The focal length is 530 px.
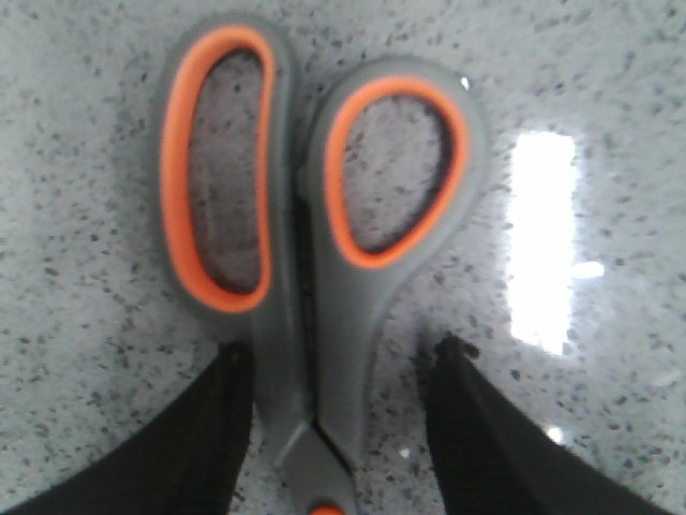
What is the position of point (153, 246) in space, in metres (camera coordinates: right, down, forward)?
(-0.048, 0.003, 0.133)

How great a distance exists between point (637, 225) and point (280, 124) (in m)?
0.083

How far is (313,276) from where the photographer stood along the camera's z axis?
123mm

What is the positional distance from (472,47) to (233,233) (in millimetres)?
72

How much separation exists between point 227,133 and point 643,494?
13.0 centimetres

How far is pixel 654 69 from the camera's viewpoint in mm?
119

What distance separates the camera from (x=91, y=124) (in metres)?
0.133

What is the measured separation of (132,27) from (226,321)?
7.6cm

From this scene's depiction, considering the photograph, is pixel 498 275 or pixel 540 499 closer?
pixel 540 499

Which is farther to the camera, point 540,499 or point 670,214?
point 670,214

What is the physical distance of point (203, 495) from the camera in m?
0.079

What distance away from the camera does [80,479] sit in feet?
0.217

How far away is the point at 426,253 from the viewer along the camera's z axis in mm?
117

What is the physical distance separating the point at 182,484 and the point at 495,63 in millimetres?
106

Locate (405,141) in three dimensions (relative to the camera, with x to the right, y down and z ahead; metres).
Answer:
(0.015, -0.023, 0.126)

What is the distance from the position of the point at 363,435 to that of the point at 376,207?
0.054m

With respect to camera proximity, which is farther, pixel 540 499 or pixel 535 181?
pixel 535 181

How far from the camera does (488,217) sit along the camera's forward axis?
0.124m

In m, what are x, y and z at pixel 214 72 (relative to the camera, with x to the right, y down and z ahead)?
(-0.031, -0.040, 0.129)

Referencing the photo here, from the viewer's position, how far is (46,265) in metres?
0.137

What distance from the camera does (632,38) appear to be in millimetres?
119
